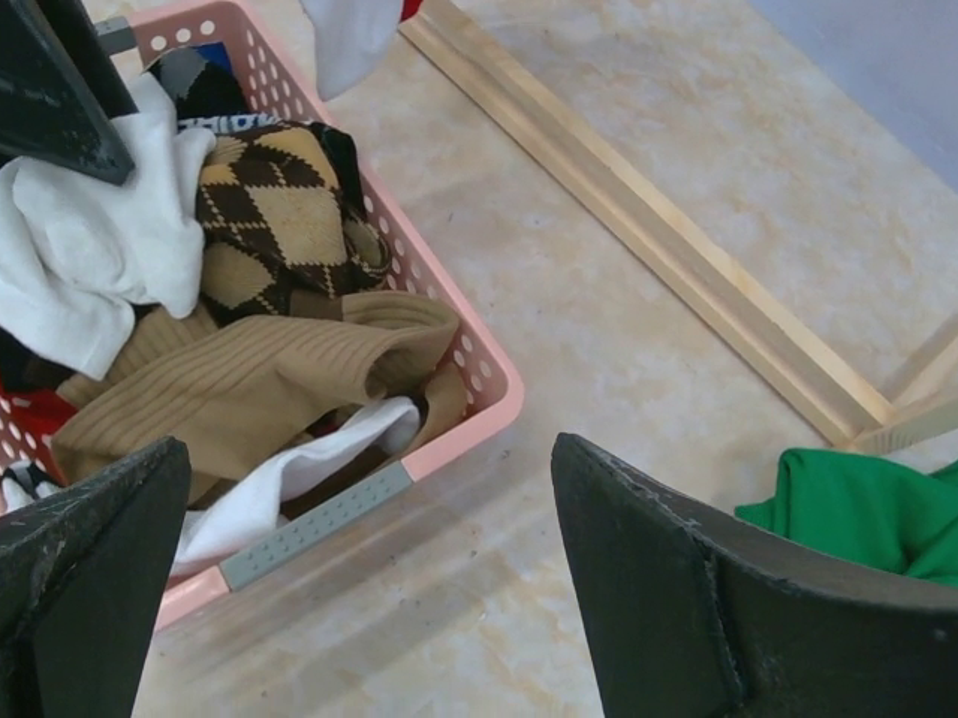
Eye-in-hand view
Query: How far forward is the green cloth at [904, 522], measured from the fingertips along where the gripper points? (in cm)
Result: 5.7cm.
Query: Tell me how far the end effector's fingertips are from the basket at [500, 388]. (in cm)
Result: 14.5cm.
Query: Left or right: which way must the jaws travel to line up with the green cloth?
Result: Right.
